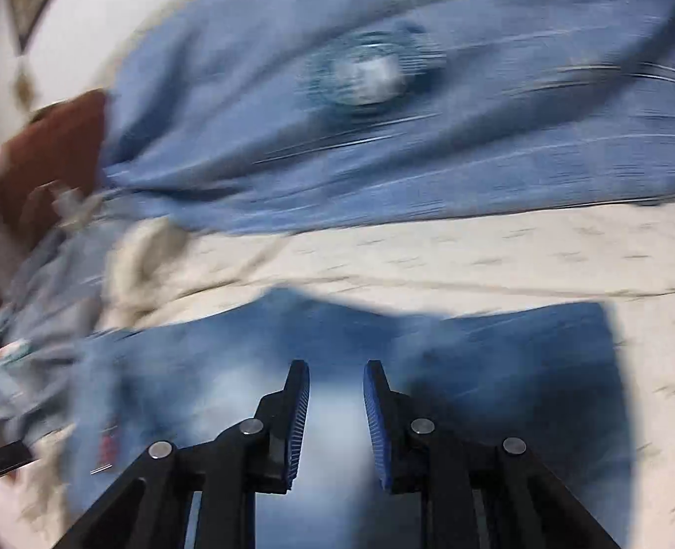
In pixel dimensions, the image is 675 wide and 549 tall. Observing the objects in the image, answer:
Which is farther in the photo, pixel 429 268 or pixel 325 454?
pixel 429 268

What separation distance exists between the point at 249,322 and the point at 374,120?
23.7 centimetres

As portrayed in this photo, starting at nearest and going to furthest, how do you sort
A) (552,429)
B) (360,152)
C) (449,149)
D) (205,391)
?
(552,429), (205,391), (449,149), (360,152)

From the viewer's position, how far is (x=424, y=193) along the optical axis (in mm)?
292

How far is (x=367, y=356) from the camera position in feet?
0.625

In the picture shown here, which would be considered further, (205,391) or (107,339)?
(107,339)

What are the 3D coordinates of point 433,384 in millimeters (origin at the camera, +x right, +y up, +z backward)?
(55, -62, -159)

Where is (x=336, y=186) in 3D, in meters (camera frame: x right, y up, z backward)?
(-0.001, 0.100, -0.333)

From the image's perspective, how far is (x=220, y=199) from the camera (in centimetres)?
40.4

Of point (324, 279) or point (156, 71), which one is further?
point (156, 71)

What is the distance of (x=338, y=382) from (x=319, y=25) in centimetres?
38.3

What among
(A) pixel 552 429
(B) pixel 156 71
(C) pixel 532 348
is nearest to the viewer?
(A) pixel 552 429

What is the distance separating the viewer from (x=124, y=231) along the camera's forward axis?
0.436 m

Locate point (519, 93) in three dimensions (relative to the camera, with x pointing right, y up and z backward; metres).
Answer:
(0.174, 0.175, -0.214)

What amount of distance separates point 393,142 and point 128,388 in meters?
0.341

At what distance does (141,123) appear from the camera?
0.389 meters

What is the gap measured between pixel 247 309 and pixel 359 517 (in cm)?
18.8

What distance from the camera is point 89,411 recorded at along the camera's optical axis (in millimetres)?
185

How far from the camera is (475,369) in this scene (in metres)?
0.155

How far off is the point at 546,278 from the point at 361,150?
224 millimetres

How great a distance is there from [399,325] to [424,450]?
5.20 inches

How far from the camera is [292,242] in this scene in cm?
35.4

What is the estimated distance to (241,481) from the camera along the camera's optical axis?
55mm
